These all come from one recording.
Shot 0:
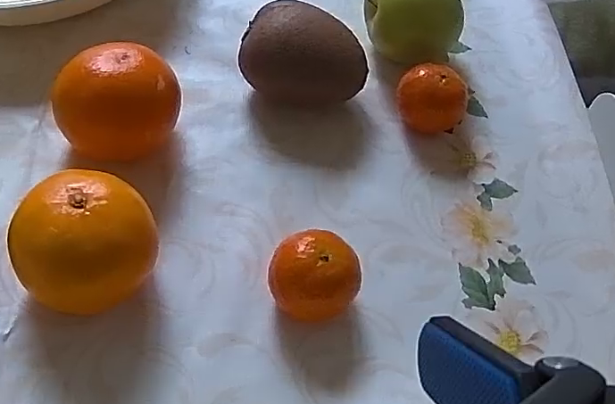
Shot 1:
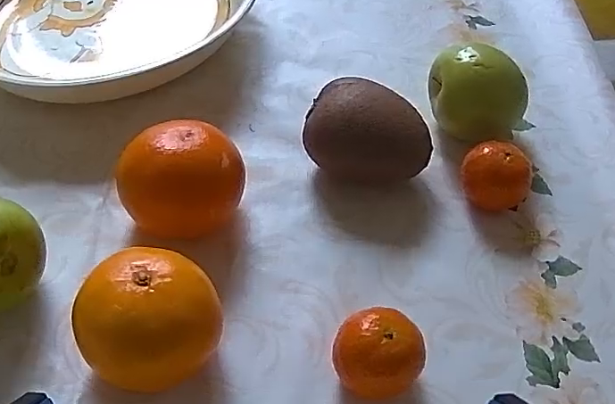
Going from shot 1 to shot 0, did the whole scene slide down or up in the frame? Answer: up
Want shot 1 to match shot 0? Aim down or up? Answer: down
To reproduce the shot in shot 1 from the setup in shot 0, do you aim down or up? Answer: up
